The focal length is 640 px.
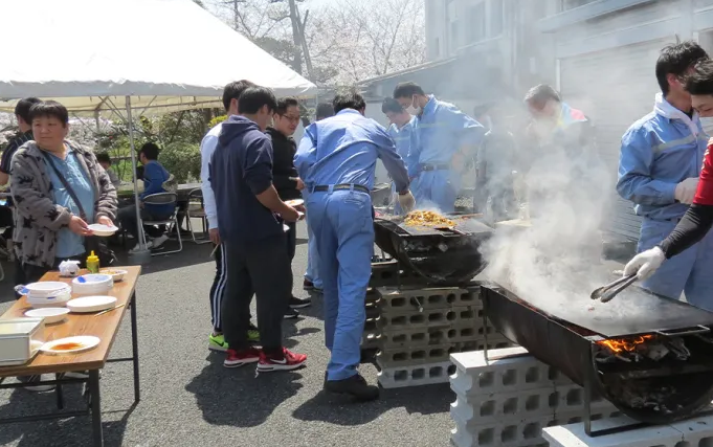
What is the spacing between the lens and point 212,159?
182 inches

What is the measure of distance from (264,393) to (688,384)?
2.63 metres

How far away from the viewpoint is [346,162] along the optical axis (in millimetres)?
4075

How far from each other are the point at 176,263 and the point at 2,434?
5.04 meters

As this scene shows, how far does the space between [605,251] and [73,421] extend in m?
6.18

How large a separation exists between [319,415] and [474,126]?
389 centimetres

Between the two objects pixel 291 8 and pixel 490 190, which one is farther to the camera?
pixel 291 8

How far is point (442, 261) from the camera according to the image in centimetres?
428

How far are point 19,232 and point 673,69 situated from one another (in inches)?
160

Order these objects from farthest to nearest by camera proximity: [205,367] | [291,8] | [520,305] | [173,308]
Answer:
[291,8], [173,308], [205,367], [520,305]

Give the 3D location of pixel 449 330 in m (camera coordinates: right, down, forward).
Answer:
(0.63, 0.72, 4.31)

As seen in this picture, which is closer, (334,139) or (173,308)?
(334,139)

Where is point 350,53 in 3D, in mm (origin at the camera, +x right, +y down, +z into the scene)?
(-378, -10324, 38282)

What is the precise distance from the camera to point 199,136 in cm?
1869

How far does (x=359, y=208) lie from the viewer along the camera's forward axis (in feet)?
13.1

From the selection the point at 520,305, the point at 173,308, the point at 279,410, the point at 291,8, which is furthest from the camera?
the point at 291,8

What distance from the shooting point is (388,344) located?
165 inches

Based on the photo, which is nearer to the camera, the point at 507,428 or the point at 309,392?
the point at 507,428

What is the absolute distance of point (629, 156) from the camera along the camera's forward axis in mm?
3406

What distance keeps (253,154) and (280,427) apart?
1671mm

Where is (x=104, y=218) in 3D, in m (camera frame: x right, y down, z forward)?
(-1.75, -0.04, 4.45)

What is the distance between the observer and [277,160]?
5.85 m

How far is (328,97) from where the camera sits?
1884cm
